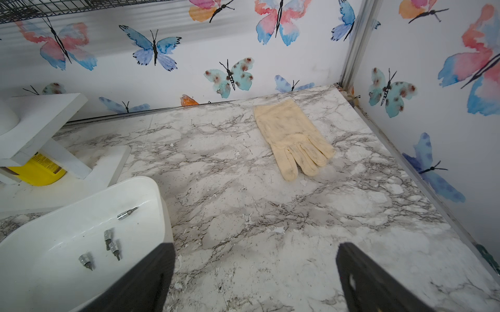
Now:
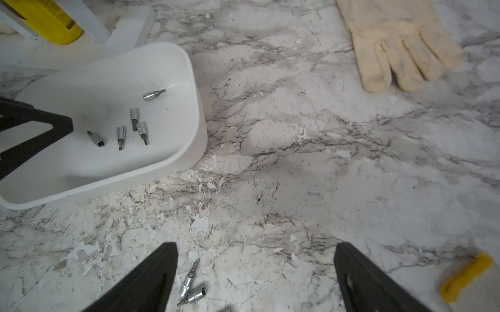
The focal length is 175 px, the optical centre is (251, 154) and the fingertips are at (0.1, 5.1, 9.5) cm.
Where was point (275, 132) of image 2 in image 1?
[228, 224]
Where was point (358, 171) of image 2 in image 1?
[291, 241]
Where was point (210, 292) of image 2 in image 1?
out of view
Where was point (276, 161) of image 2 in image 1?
[231, 248]
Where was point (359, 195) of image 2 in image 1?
[296, 261]
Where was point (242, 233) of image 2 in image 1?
out of view
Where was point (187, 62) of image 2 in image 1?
[154, 185]
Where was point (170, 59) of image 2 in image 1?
[140, 186]
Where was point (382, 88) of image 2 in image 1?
[294, 177]
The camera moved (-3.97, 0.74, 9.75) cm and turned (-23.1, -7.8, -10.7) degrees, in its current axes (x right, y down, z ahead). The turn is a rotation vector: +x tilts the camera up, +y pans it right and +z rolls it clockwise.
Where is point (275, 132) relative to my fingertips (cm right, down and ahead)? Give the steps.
In image 1: (228, 224)
Lens distortion: small
Corrected for the turn = (228, 224) rotated by (23.1, 7.8, 10.7) degrees = (248, 147)
Disparity in x = 248 - 275 = -27 px
Pixels from centre = 248 - 251 = -3 px
Depth = (focal length * move right - pixels from centre * move ahead) / disparity = (175 * (-3.97) - (-3) * 9.75) / (-27) = (-694.75 - (-29.25)) / (-27) = -665.5 / (-27) = 24.6 cm
Right of the camera ~ 3.5 cm
Down from the camera ~ -2.9 cm
Offset = (right, down, depth) - fingertips = (3.5, -2.9, 24.6) - (0.1, 5.1, 9.5) = (3.4, -8.0, 15.1) cm
Between the fingers? no
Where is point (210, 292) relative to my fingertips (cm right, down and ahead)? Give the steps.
In image 1: out of view, so can't triangulate
Estimated depth ~ 20.1 cm
Right of the camera ~ -4.6 cm
Down from the camera ~ 14.8 cm
Offset = (right, down, depth) - fingertips = (-4.6, 14.8, 20.1) - (0.1, 5.1, 9.5) = (-4.7, 9.7, 10.6) cm
Between the fingers? no
